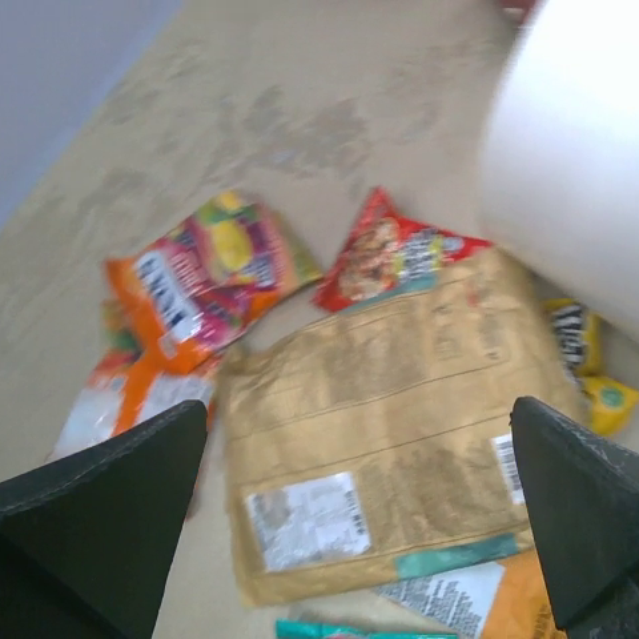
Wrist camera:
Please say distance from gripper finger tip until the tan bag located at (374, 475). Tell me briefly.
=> The fingertips are 24.4cm from the tan bag located at (374, 475).
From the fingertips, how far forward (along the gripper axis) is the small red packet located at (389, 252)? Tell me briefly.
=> The small red packet located at (389, 252): 23.7cm.
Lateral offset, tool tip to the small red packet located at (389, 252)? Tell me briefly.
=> 1.2cm to the right.
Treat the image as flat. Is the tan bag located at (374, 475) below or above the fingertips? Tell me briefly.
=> The tan bag located at (374, 475) appears below the fingertips in the image.
